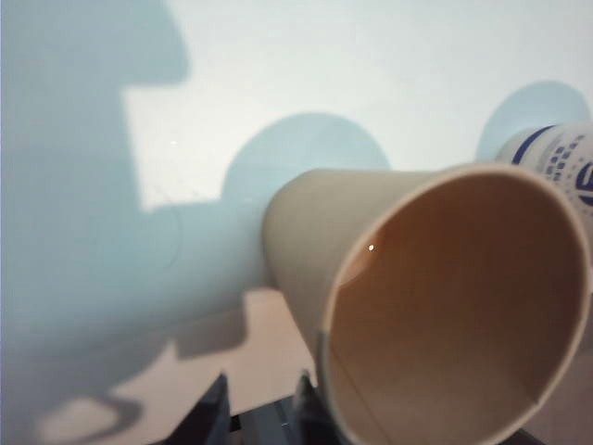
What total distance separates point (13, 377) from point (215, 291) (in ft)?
0.257

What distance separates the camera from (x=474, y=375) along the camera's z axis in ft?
0.425

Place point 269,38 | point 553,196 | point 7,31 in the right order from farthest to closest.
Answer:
point 269,38 > point 7,31 > point 553,196

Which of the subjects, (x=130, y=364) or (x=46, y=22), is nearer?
(x=46, y=22)

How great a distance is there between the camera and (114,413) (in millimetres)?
171

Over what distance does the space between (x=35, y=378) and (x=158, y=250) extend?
6.5 centimetres

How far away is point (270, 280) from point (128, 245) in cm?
5.8

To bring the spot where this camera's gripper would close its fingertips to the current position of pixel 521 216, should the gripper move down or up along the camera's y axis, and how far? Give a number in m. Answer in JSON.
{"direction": "up", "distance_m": 0.040}

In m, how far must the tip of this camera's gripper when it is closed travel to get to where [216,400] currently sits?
0.013

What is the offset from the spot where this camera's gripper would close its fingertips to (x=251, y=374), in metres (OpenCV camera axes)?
(-0.014, 0.029, 0.093)

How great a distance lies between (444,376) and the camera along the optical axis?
13.2cm

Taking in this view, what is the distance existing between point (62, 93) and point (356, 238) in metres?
0.114

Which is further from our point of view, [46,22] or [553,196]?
[46,22]

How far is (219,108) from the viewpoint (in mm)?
157

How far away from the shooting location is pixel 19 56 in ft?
0.438

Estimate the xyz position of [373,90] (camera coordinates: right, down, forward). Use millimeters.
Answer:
(29, -56, 176)

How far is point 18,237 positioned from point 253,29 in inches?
4.35

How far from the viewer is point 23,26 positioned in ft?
0.434

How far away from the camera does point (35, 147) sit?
5.54 inches

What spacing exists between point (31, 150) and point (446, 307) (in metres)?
0.153

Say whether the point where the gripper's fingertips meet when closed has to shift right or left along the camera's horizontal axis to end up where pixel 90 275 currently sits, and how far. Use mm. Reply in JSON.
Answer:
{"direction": "left", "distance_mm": 70}

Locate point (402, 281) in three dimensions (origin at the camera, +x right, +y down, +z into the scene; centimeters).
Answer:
(4.1, 2.4, 17.5)

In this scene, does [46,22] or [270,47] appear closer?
[46,22]

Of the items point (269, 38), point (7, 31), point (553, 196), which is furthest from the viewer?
point (269, 38)

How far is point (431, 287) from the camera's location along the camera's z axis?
0.162 meters

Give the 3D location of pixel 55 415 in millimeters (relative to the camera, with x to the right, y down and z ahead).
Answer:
(-96, 74, 163)

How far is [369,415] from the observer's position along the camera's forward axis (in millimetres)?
115
